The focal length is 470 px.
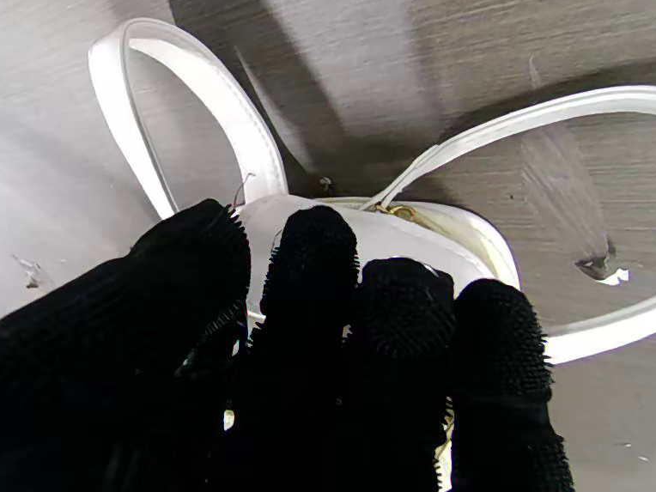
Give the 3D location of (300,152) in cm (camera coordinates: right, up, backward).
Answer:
(-1.2, 3.9, -19.6)

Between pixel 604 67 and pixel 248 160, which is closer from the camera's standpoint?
pixel 604 67

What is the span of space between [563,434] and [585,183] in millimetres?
192

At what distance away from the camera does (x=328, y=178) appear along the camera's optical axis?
0.202 meters

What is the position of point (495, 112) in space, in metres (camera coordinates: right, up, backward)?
(0.050, 0.041, -0.156)

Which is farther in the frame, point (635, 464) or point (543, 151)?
point (635, 464)

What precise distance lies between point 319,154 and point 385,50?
53mm

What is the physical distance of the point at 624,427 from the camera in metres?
0.267

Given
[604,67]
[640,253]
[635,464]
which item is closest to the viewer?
[604,67]

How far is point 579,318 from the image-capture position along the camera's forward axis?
21.4 centimetres

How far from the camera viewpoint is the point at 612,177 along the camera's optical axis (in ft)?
0.524

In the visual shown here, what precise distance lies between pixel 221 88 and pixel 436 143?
0.261 ft

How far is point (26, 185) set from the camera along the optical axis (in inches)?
12.60

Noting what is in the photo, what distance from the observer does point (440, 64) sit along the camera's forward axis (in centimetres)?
14.9

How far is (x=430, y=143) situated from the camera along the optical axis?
173 mm

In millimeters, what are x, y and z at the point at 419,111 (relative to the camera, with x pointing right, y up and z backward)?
(29, 45, -164)

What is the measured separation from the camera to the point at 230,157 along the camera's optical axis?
0.705 ft

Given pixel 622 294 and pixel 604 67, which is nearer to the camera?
pixel 604 67

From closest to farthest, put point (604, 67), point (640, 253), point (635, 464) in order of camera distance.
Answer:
point (604, 67), point (640, 253), point (635, 464)

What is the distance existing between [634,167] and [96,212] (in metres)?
0.295

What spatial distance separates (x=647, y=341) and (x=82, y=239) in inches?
14.16

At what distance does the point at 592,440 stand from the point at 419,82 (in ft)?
0.780

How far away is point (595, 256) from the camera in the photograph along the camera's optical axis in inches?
7.34
